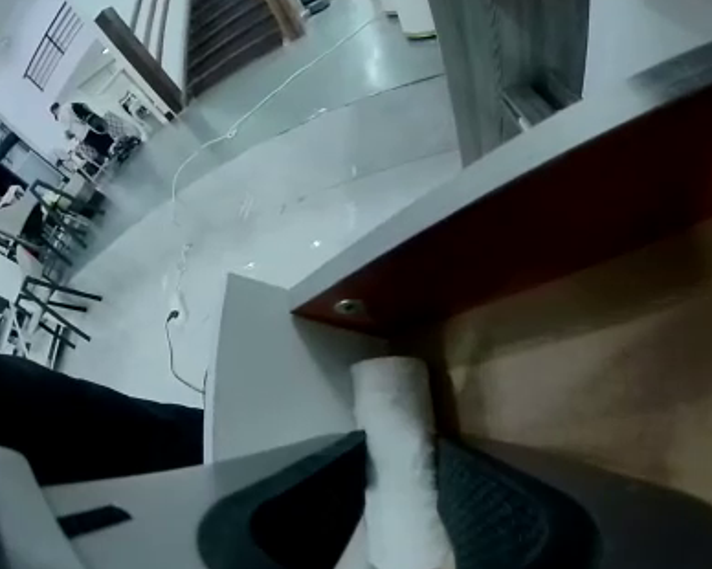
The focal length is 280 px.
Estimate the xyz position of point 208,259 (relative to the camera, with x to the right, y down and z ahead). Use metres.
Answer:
(-0.676, -0.115, 1.224)

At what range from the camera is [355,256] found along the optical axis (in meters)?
0.09

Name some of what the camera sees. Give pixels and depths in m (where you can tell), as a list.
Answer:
- tan drawer floor (690, 360)
- small white roll (400, 461): 0.099 m

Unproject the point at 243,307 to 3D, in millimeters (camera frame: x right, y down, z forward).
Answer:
(-44, 9, 107)

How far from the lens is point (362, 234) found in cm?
91.2

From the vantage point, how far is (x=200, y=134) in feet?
4.55

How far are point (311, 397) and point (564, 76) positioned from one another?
0.85m

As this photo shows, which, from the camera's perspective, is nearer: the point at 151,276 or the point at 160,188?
the point at 160,188

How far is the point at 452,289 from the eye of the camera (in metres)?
0.10

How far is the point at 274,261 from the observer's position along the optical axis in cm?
102.6

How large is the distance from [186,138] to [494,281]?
6.595 feet

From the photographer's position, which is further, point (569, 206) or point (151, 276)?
point (151, 276)

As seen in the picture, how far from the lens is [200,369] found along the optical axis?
37.00 inches

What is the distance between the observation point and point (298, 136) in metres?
0.91

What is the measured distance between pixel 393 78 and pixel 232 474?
3.525ft

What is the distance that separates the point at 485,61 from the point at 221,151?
103.6 centimetres

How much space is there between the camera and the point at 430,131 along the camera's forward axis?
869 millimetres

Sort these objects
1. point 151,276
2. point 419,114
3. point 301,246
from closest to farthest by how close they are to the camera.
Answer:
point 419,114 < point 301,246 < point 151,276
